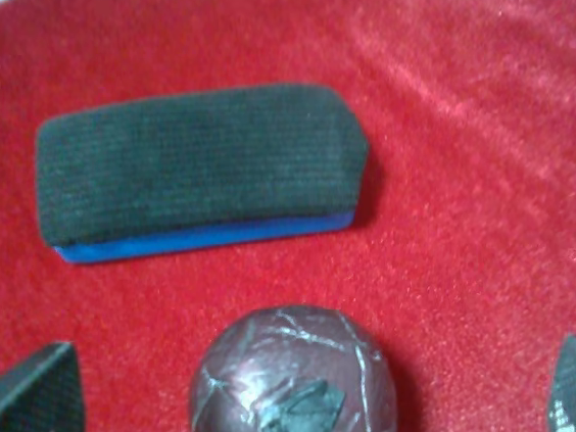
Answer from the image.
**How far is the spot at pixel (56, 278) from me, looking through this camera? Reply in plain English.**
I'd estimate 229 millimetres.

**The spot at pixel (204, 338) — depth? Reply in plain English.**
214 millimetres from the camera.

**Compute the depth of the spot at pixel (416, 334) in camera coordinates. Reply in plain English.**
The spot at pixel (416, 334) sits about 213 millimetres away.

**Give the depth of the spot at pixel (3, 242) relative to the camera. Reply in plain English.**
I'd estimate 237 millimetres.

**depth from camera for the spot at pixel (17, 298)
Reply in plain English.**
The camera is 224 millimetres from the spot at pixel (17, 298).

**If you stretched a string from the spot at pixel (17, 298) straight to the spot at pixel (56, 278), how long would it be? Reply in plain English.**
15 millimetres

